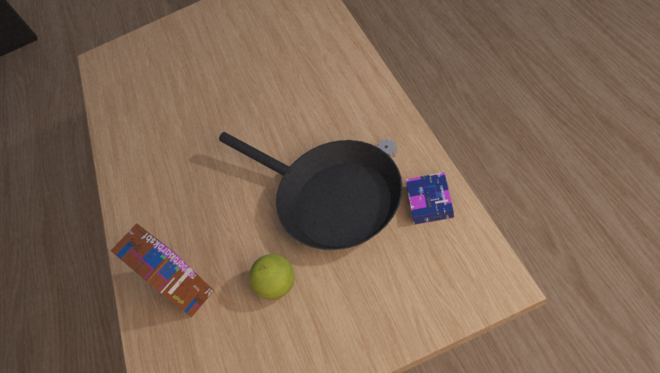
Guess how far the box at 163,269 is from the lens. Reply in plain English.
Its depth is about 0.889 metres.

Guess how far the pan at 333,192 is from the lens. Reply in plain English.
Its depth is about 1.080 metres.

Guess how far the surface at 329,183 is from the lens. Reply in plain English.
Its depth is about 1.094 metres.

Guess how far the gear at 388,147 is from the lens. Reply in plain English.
Its depth is about 1.089 metres.

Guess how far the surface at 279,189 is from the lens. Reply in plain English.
Its depth is about 1.063 metres.

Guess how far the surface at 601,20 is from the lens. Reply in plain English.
Its depth is about 2.280 metres.

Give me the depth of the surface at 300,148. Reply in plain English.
1.163 metres or so.

